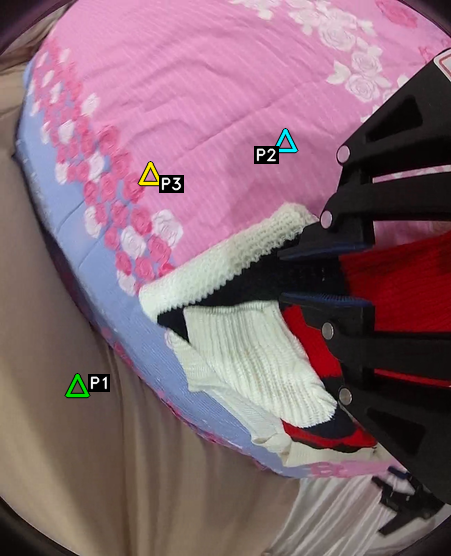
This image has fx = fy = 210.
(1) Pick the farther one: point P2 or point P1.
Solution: The farther one is point P1.
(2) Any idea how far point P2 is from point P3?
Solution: I'd say 11.0cm.
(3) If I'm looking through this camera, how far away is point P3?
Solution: I'd say 15.4cm.
